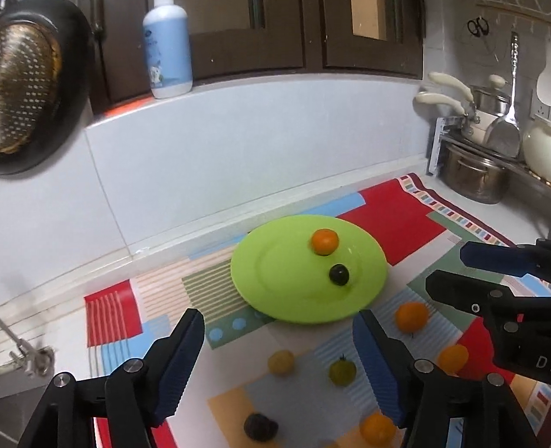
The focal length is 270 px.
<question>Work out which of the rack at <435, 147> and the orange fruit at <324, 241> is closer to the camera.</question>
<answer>the orange fruit</answer>
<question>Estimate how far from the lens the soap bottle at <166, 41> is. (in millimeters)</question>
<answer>about 257 millimetres</answer>
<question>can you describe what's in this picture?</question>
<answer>a black gripper reaches over a kitchen counter with a colorful patterned mat, where a green plate holds an orange fruit and a dark one while more small fruits lie scattered around it.</answer>
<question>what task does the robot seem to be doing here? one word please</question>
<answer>sorting</answer>
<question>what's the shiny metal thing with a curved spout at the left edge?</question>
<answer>a faucet</answer>
